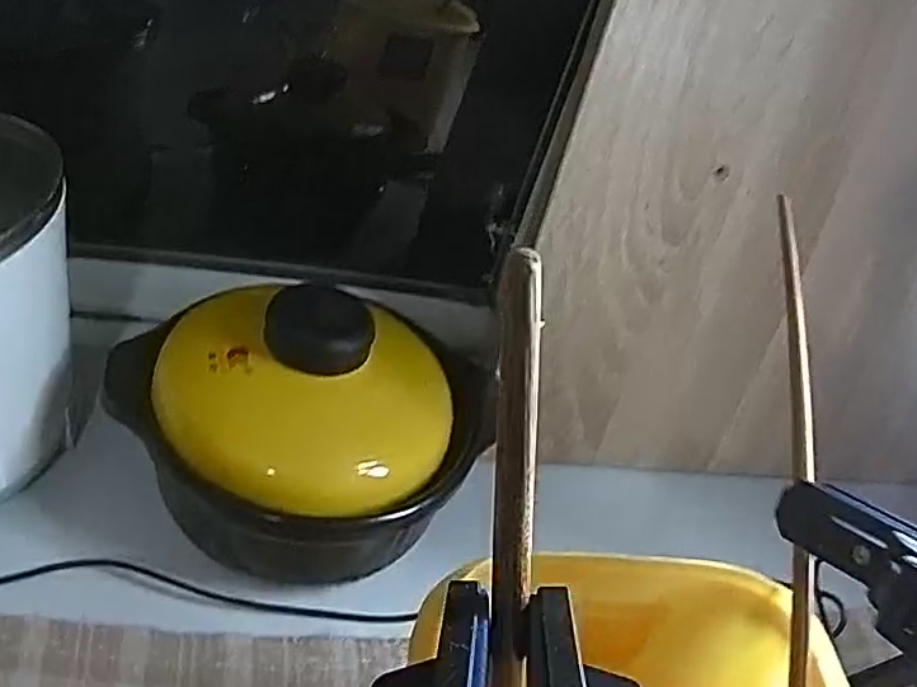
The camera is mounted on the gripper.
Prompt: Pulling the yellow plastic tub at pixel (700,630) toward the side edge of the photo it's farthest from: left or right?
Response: left

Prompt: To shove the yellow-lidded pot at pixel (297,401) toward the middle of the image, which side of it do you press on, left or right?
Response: left

